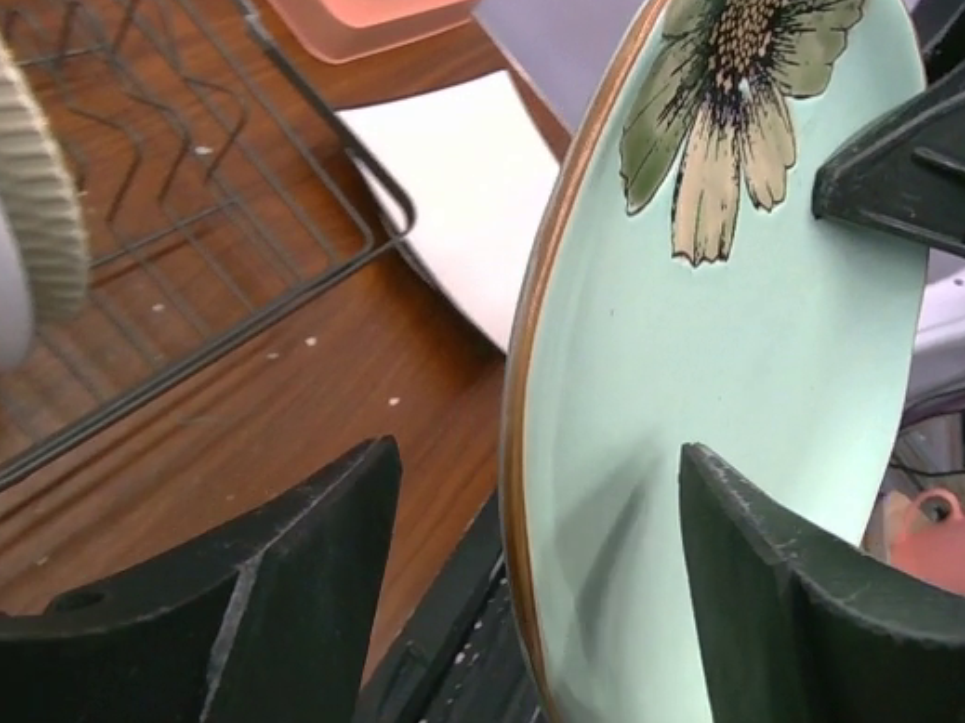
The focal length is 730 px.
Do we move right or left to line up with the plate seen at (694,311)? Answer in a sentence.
Pretty sure it's right.
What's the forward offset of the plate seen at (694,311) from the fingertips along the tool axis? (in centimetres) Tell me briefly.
3.1 cm along the approach axis.
